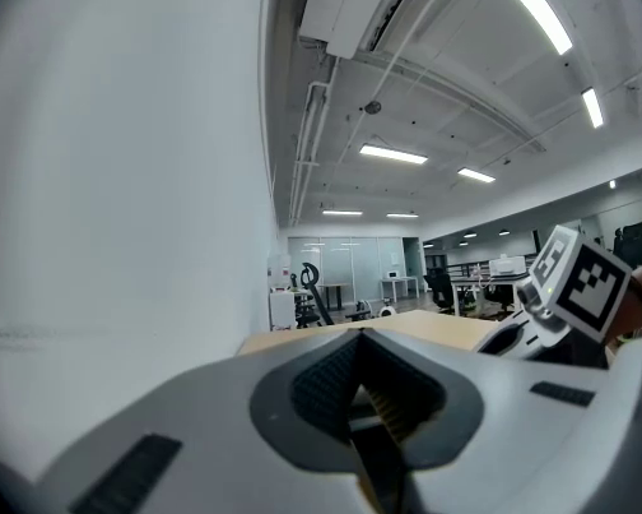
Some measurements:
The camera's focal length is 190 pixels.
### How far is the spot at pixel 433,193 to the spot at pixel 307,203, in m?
3.79 m

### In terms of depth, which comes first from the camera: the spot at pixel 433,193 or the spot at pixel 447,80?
The spot at pixel 447,80.

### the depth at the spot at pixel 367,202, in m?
It's about 5.46 m away.

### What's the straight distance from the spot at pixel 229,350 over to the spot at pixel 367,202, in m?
Straight line: 5.45 m.

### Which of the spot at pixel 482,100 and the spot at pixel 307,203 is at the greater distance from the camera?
That's the spot at pixel 307,203.

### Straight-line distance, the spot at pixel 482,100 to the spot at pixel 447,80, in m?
roughly 0.78 m

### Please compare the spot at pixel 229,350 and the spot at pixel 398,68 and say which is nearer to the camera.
The spot at pixel 229,350 is nearer.

